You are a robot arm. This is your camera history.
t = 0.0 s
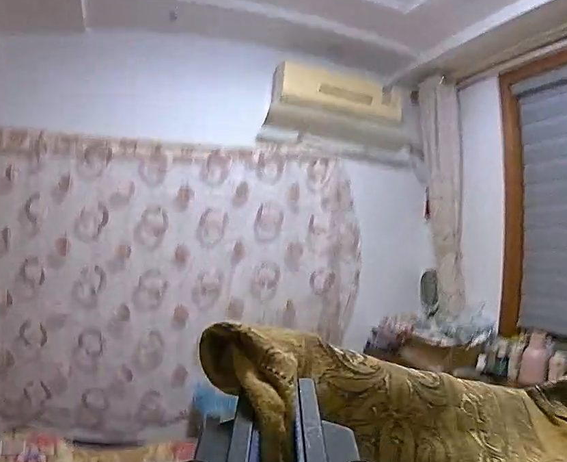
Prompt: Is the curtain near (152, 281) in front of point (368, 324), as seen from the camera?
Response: yes

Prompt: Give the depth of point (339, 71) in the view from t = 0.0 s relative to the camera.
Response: 2.51 metres

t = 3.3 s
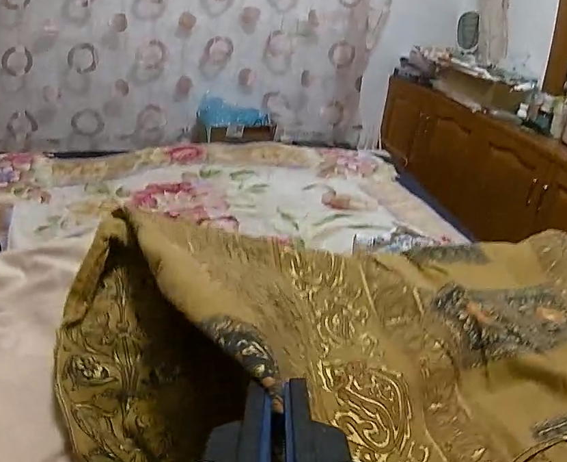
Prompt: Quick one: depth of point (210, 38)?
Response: 1.80 metres

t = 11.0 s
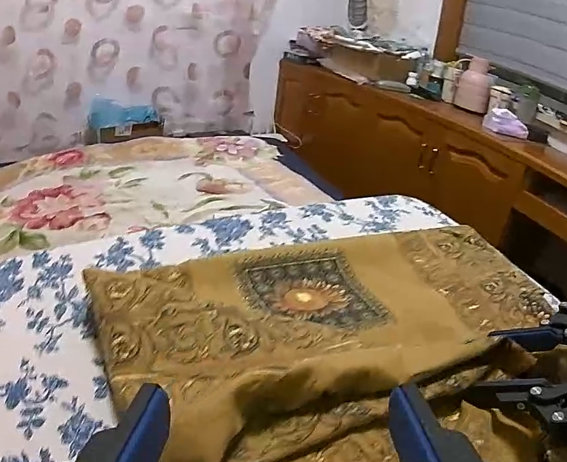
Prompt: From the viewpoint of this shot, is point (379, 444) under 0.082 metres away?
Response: no

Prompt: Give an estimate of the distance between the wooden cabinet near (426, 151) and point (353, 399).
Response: 1.44 metres

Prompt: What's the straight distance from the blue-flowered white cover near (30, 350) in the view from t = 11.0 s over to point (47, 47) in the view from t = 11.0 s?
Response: 1.84 metres

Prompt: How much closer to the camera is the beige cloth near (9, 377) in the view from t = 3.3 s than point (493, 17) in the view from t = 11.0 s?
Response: 1.38 metres

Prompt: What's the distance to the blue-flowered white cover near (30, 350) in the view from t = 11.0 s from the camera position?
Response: 0.24 metres

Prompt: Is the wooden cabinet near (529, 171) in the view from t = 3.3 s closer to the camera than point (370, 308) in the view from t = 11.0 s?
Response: no

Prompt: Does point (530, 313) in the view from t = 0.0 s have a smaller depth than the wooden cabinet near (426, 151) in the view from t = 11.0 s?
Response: no

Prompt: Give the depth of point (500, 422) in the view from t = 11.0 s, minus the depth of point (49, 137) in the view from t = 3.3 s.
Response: -1.51 metres

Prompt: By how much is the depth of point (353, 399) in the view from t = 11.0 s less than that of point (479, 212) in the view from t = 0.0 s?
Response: 1.98 metres

